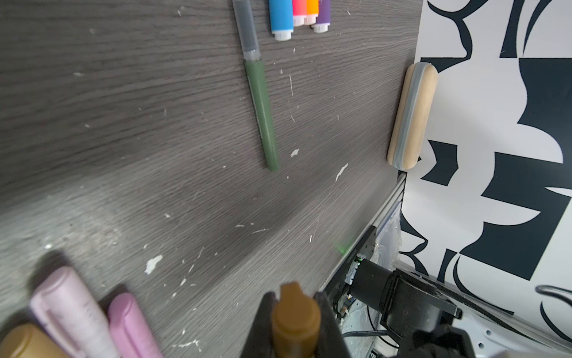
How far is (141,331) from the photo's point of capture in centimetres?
14.0

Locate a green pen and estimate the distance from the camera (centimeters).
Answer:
(262, 110), 17.0 centimeters

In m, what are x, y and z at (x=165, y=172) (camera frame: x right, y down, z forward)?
(-0.067, -0.004, 0.138)

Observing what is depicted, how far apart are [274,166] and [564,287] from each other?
2.274 feet

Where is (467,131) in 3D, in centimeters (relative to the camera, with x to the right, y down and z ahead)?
(38.0, -9.3, 50.0)

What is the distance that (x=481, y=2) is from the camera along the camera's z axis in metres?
0.41

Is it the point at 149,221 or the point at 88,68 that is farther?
the point at 149,221

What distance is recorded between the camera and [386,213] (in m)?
0.55

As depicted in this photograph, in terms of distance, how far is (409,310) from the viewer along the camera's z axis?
13.50 inches

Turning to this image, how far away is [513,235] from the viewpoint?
0.52 m

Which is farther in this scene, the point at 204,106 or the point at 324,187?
the point at 324,187

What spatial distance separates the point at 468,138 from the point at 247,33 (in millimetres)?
543

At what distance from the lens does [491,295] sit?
601 millimetres

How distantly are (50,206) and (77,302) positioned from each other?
0.133 feet

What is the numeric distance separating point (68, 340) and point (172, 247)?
0.06 m

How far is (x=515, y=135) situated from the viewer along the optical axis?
452 mm

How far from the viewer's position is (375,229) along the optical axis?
1.565 feet

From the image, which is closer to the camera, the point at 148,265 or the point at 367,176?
the point at 148,265
